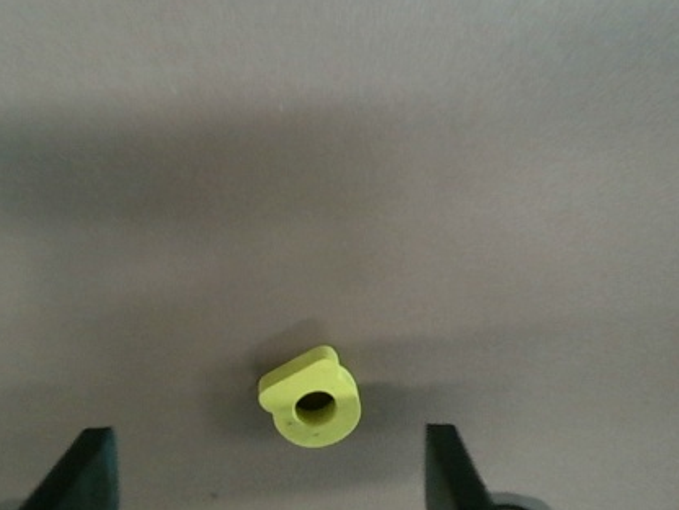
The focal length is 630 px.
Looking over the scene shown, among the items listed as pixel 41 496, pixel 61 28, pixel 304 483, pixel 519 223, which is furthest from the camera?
pixel 304 483

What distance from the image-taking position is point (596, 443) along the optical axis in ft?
0.642

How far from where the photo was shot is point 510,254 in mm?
173

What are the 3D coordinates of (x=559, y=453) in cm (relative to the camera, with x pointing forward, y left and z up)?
(19.6, -6.5, -5.9)

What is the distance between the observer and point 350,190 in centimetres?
16.4

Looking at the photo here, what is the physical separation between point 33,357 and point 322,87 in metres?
0.108

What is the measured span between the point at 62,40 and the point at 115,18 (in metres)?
0.014

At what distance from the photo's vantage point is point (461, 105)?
0.158 metres

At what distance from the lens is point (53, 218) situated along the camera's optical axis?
0.527 feet

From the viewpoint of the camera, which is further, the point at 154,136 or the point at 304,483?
the point at 304,483

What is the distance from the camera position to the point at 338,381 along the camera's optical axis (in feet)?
0.578

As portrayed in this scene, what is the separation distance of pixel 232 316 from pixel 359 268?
1.46 inches

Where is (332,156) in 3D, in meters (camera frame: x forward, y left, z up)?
(0.160, 0.002, 0.025)

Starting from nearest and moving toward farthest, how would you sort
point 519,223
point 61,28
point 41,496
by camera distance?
point 41,496 → point 61,28 → point 519,223

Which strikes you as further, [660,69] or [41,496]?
[660,69]

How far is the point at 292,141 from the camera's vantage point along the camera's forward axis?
0.520 ft

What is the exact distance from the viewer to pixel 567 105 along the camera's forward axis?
0.160 metres

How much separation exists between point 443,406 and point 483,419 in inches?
0.52

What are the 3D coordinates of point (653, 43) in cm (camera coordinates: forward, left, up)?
(15.6, -7.8, 5.3)

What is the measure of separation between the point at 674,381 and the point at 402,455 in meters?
0.082

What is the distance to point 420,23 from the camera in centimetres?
15.1

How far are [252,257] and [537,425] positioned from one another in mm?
98

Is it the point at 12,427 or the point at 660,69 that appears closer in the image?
the point at 660,69
